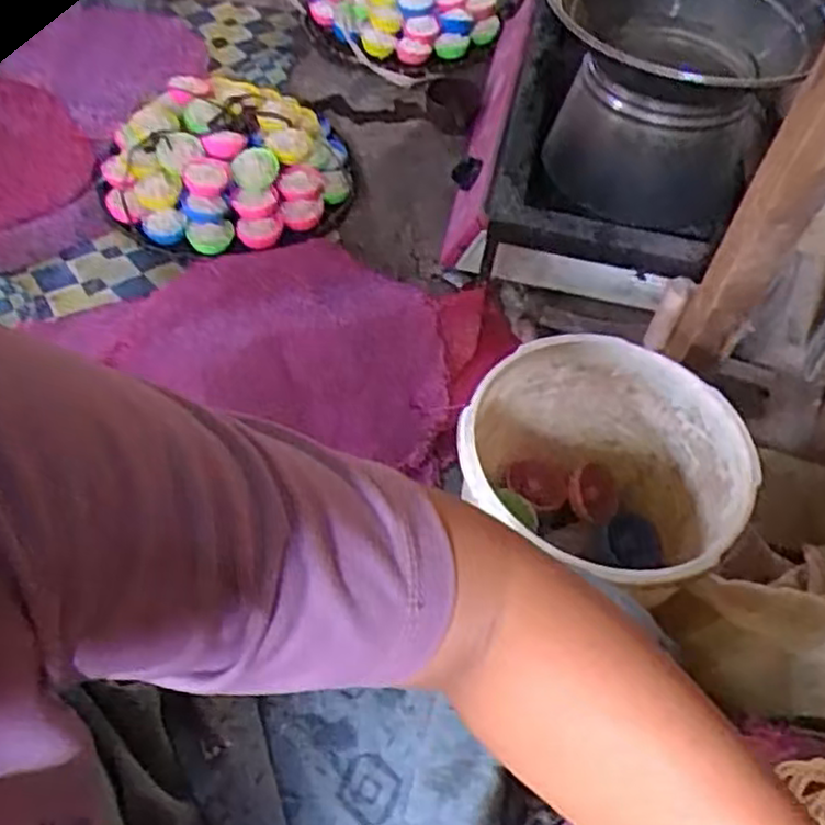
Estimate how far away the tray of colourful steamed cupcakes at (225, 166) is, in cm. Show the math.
Opposite edges: (99, 169), (352, 169)
Physical size ≈ 34.9 cm
Size in the image = 352 − 99 = 253 px
Focal length ≈ 840 px
Distance = focal length × physical size / size in the image = 840 × 34.9 / 253 = 115.9 cm
